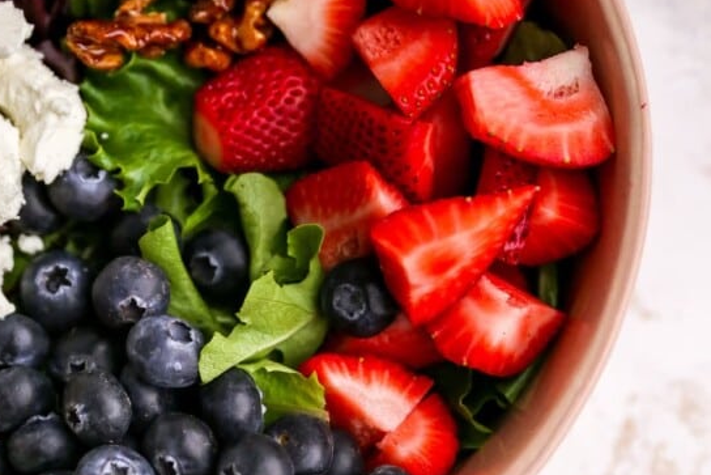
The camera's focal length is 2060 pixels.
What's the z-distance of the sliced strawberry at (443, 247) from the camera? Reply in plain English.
Somewhere near 407 millimetres.

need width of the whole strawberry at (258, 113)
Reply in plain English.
26 millimetres wide.

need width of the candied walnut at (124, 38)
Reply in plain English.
Maybe 11 millimetres.

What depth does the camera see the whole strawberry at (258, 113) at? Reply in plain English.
426 millimetres or so.

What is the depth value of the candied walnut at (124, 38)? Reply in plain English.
It's 425 millimetres away.

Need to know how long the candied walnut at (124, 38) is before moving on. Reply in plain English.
I'd say 26 millimetres.

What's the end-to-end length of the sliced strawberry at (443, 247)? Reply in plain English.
I make the sliced strawberry at (443, 247) about 35 millimetres.

